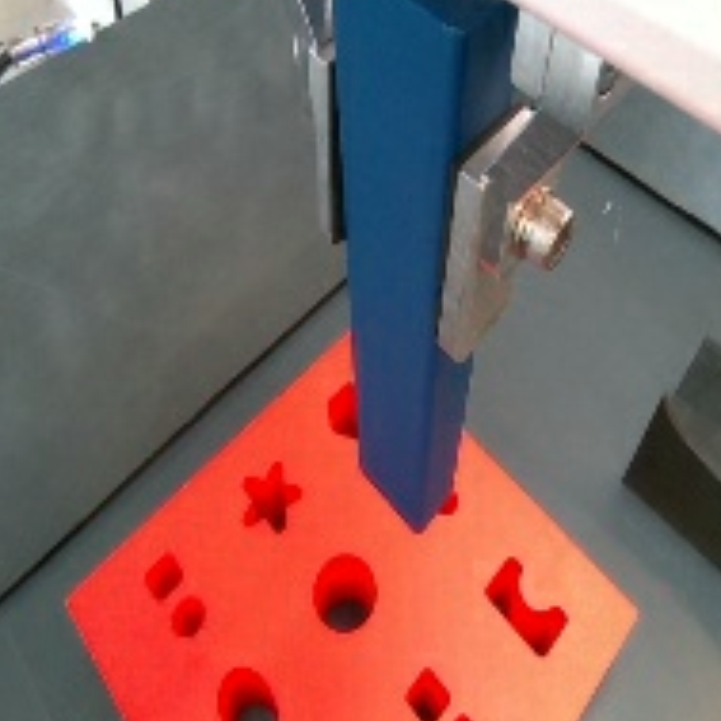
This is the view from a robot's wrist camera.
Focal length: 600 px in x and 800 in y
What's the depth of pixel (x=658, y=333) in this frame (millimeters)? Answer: 491
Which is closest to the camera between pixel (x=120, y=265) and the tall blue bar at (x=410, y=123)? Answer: tall blue bar at (x=410, y=123)
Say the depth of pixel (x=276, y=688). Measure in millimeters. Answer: 311
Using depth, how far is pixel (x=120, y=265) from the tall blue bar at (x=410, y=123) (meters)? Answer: 0.349
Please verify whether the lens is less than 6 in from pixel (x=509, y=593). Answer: nope
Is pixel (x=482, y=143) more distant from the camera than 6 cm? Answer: yep
